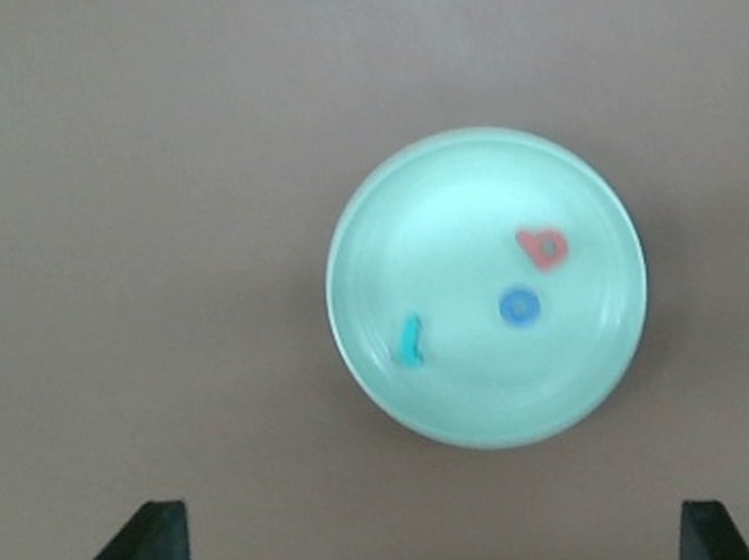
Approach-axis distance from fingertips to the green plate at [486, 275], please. Counting only the direction the gripper points, the green plate is ahead of the jaw tips by 37.1cm.
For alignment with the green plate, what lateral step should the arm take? To line the gripper up with the green plate, it needs to move 0.7cm right.
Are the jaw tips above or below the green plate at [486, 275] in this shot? In the shot, the jaw tips are below the green plate at [486, 275].
